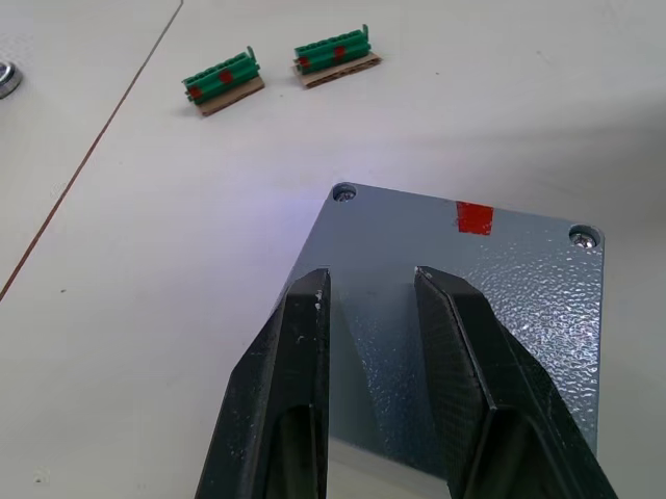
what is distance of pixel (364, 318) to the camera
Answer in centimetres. 10.1 cm.
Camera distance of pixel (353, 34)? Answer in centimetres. 24.8 cm.
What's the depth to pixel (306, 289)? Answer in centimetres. 8.3 cm.
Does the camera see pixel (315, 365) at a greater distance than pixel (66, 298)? No.
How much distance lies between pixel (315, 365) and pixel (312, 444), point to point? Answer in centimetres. 1.1 cm.
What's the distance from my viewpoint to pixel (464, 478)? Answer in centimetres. 6.6 cm.
